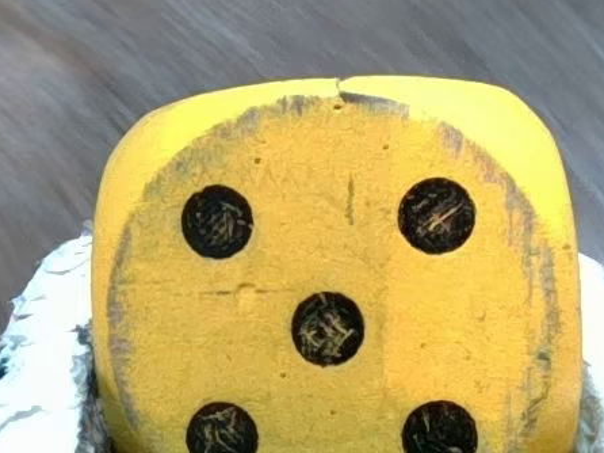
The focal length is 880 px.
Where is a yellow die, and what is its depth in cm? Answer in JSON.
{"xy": [335, 252], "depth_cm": 8.3}
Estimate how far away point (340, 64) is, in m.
0.198
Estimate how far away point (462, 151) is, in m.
0.084
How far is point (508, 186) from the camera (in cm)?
8.4
